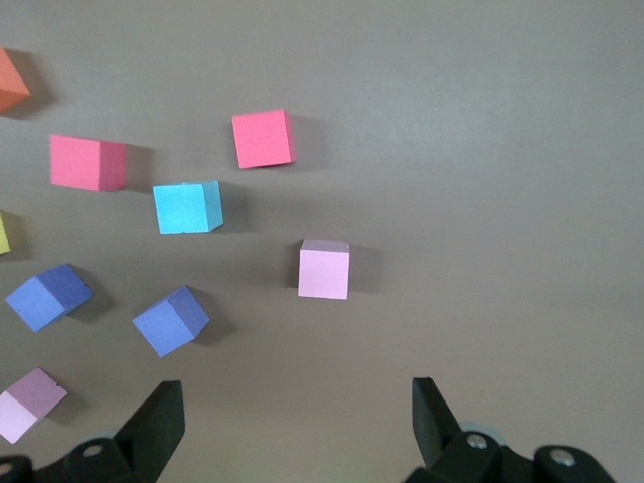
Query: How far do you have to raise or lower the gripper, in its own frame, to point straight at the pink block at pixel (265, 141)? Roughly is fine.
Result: 6 in up
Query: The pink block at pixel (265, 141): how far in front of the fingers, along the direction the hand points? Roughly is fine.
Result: 12 in
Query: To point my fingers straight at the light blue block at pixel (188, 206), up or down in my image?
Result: Up
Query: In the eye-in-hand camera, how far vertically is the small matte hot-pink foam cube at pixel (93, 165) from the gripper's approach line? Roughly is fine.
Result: 5 in up
